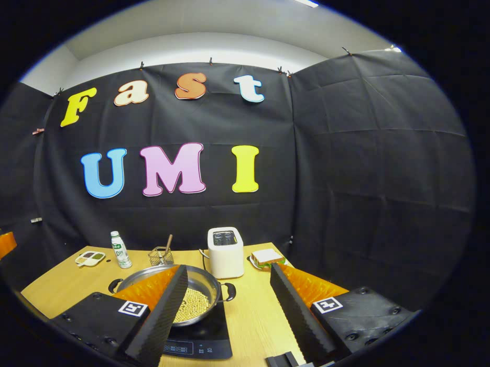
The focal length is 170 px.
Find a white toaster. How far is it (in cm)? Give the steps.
Location: (225, 252)
Edge pixels: (208, 254), (244, 251)
Size in the image = sqrt((244 - 208)^2 + (254 - 251)^2) = 36 px
Physical size ≈ 12.3 cm
Distance from the camera = focal length * physical size / size in the image = 170 * 12.3 / 36 = 58.1 cm
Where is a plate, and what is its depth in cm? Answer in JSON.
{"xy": [252, 263], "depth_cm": 63.6}
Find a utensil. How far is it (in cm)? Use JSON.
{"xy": [170, 239], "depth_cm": 69.6}
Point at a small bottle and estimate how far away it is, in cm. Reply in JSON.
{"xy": [119, 250], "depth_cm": 59.4}
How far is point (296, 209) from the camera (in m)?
1.069
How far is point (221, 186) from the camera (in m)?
0.983
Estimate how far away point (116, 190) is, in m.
0.852
